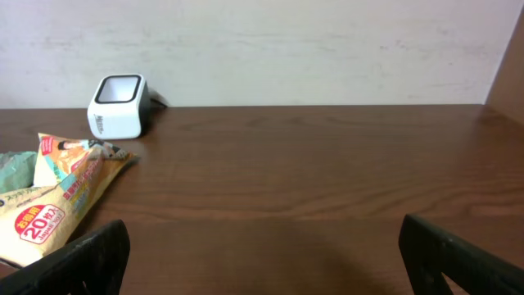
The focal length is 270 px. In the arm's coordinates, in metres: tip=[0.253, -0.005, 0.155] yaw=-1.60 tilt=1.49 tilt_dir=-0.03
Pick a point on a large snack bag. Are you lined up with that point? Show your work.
Large snack bag: at (44, 209)
Going straight down, the gripper lands: below the picture
Gap right in the picture ≈ -0.219 m
Gap up in the picture ≈ 0.132 m
Picture right, in the arm's axes = (cos(yaw), sin(yaw)) = (cos(-1.60), sin(-1.60)) = (-0.029, -1.000)
Picture up, in the arm's axes = (-sin(yaw), cos(yaw)) = (1.000, -0.029)
Move = gap right × picture right + gap up × picture up = -0.219 × (-0.029, -1.000) + 0.132 × (1.000, -0.029) = (0.138, 0.215) m
New position = tip + move = (0.253, -0.005) + (0.138, 0.215) = (0.391, 0.210) m
Length of the move = √(0.138² + 0.215²) = 0.255 m
Lined up (within 0.02 m)? 0.255 ≥ 0.02, so no
